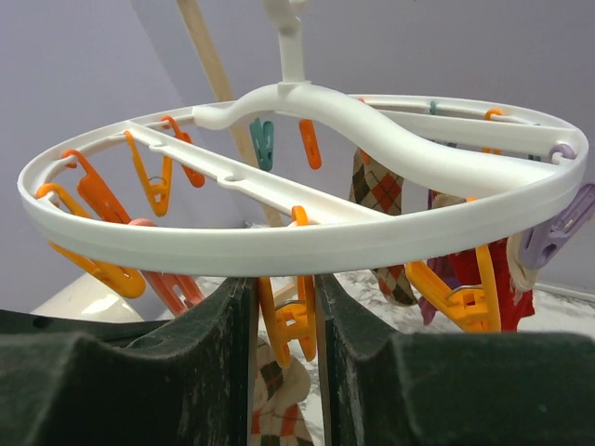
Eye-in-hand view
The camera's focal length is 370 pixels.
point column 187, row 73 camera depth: 78.0 centimeters
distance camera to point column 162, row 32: 74.1 centimeters
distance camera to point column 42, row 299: 68.2 centimeters
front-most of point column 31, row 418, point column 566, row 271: point column 31, row 418
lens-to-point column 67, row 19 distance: 65.1 centimeters
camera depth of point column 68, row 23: 65.3 centimeters
